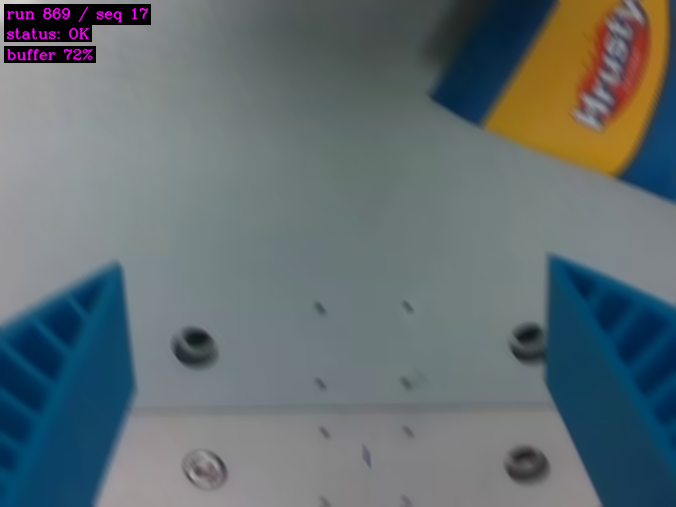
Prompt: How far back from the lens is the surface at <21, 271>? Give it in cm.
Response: 42.5

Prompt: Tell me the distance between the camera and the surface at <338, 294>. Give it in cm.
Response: 43.2

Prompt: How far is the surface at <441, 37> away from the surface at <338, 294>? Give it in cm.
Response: 11.2

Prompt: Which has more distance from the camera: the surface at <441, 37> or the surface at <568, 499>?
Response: surface at <568, 499>

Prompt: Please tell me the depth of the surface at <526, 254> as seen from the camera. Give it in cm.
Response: 42.7

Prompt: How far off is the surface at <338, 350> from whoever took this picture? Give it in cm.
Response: 44.3

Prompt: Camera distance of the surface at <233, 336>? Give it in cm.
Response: 43.9

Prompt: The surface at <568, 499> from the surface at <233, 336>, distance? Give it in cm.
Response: 16.7

